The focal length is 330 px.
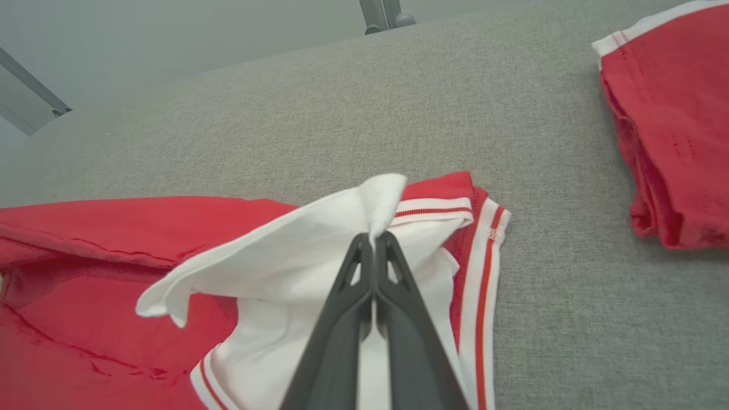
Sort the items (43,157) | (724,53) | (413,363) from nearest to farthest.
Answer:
(413,363)
(724,53)
(43,157)

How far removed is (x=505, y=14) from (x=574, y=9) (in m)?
0.06

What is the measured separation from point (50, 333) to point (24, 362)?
0.077ft

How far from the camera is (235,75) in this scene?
15.87 inches

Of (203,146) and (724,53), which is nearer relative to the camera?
(724,53)

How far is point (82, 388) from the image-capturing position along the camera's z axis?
7.72 inches

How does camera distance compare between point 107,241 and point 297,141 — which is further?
point 297,141

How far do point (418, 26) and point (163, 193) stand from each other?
302mm

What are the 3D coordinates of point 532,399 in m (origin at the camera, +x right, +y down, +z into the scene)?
(0.073, 0.085, 0.141)

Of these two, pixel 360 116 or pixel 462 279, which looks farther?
pixel 360 116

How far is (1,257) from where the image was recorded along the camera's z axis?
235 millimetres

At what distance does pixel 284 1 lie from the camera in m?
0.65

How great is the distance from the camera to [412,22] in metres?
0.66

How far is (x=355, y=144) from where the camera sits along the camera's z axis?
254 mm

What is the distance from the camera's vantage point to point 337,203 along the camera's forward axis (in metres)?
0.11

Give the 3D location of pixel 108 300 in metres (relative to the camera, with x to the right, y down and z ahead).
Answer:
(-0.190, 0.071, 0.236)

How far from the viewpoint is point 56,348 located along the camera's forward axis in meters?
0.22

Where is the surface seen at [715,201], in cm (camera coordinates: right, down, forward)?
(14.2, -0.1, 13.1)

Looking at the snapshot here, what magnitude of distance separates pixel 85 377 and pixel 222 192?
0.498 feet

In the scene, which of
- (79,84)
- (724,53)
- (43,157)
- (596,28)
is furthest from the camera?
(79,84)

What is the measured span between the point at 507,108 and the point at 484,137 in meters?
0.03

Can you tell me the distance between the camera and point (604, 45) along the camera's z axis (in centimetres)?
21.0

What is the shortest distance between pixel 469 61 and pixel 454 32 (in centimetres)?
6.2
